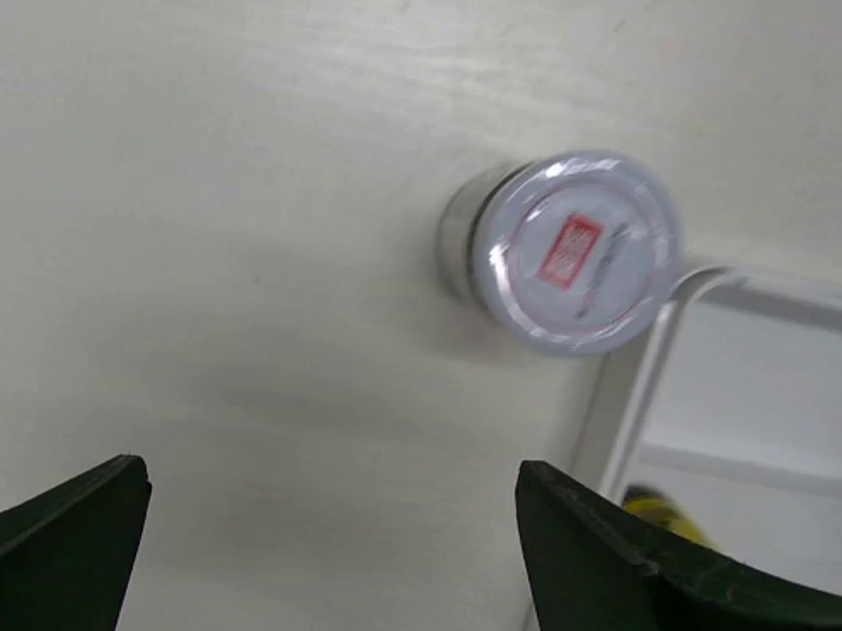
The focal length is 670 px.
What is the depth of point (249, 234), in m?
0.29
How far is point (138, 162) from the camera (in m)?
0.28
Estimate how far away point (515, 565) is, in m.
0.33
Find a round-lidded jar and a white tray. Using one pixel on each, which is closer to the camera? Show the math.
Round-lidded jar: pixel (563, 246), depth ≈ 19.8 cm
White tray: pixel (761, 401), depth ≈ 30.2 cm
Compare the depths: 19.8 < 30.2
Answer: round-lidded jar
